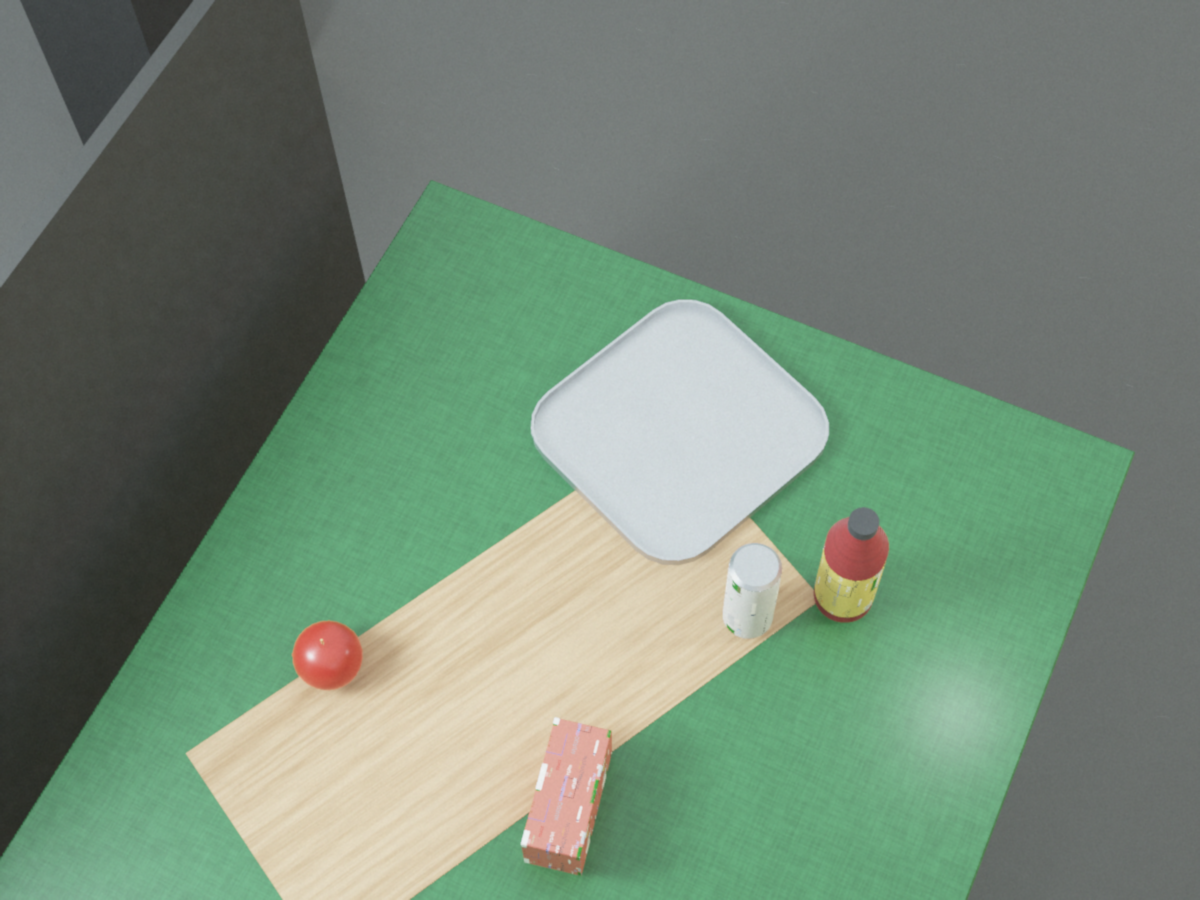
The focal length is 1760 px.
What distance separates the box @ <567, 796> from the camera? 5.6 ft
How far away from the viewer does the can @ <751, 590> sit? 5.7 ft
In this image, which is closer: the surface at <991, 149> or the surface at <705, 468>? the surface at <705, 468>
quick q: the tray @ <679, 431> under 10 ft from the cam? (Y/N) Y
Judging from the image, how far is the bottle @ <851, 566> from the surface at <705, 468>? 0.9 ft
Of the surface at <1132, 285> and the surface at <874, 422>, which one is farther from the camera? the surface at <1132, 285>
